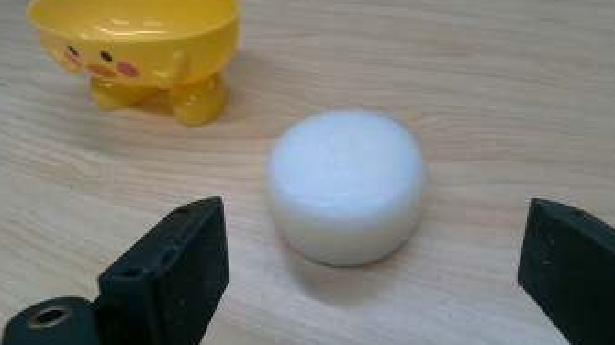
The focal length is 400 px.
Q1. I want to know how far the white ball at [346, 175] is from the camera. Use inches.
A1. 5.9

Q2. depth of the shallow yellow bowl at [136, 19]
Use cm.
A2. 24.7

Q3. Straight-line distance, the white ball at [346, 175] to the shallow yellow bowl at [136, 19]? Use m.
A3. 0.193

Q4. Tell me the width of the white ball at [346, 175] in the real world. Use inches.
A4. 2.4

